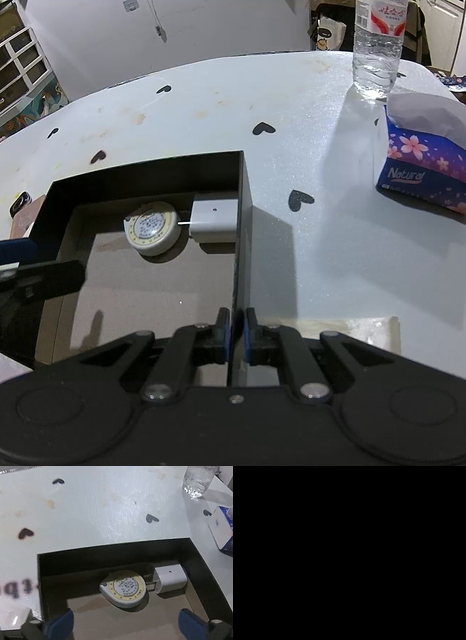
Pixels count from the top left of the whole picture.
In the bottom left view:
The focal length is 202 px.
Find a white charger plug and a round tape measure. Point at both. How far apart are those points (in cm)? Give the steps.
White charger plug: at (170, 579), depth ~ 26.9 cm
Round tape measure: at (125, 588), depth ~ 25.7 cm
Gap across the image ~ 6.1 cm
Depth gap = 26.9 - 25.7 = 1.2 cm
Straight-line distance = sqrt(gap across the image**2 + depth gap**2) = sqrt(6.1**2 + 1.2**2) = 6.2 cm
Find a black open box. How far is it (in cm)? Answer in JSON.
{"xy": [116, 552], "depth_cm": 24.6}
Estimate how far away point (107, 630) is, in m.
0.24
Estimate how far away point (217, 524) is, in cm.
37.9
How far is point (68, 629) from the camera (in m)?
0.12
